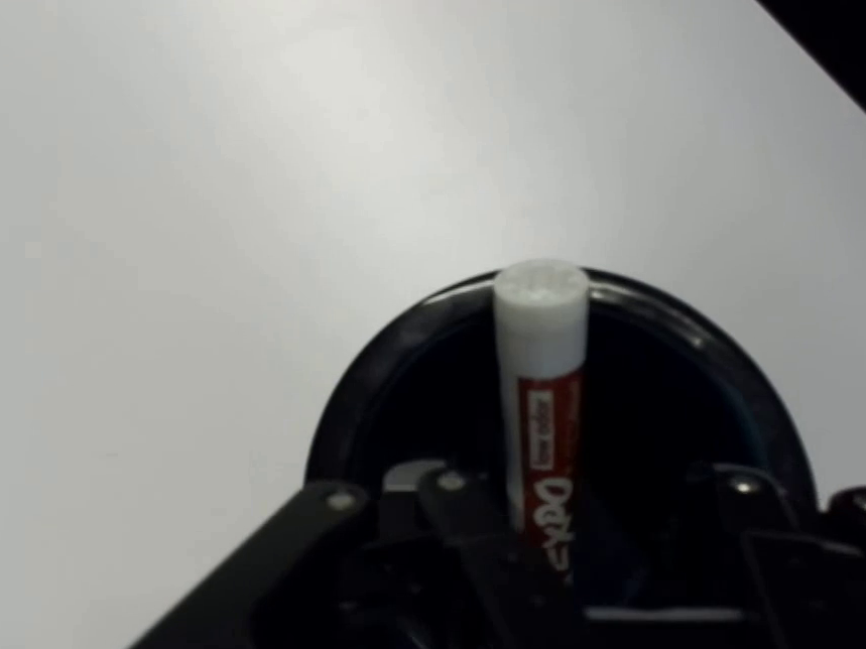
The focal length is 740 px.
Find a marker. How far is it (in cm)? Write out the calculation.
Position in the image: (539, 285)
Opposite edges: (503, 418), (579, 421)
Size in the image = √((579 - 503)² + (421 - 418)²) = 76 px
Real size ≈ 1.6 cm
Distance = focal length × real size / size in the image = 740 × 1.6 / 76 = 15.6 cm
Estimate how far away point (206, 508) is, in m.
0.237
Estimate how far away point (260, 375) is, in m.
0.247
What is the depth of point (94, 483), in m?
0.241
